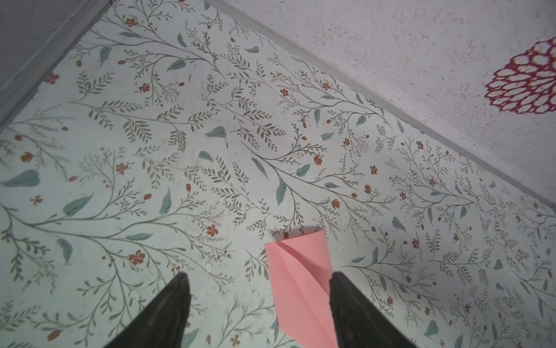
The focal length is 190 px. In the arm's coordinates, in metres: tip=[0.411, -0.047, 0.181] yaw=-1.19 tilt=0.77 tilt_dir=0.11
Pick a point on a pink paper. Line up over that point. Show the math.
Pink paper: pixel (300, 265)
Spot straight below the gripper: (225, 249)
Gap right in the picture ≈ 0.100 m
Gap up in the picture ≈ -0.021 m
Picture right, in the arm's axes = (cos(yaw), sin(yaw)) = (cos(-1.19), sin(-1.19)) = (0.372, -0.928)
Picture up, in the arm's axes = (-sin(yaw), cos(yaw)) = (0.928, 0.372)
Move = gap right × picture right + gap up × picture up = 0.100 × (0.372, -0.928) + (-0.021) × (0.928, 0.372) = (0.018, -0.101) m
Goal = tip + move = (0.411, -0.047) + (0.018, -0.101) = (0.429, -0.148) m
Distance to move = √(0.018² + (-0.101)²) = 0.103 m
Lined up before the move (within 0.02 m)? 0.103 ≥ 0.02, so no
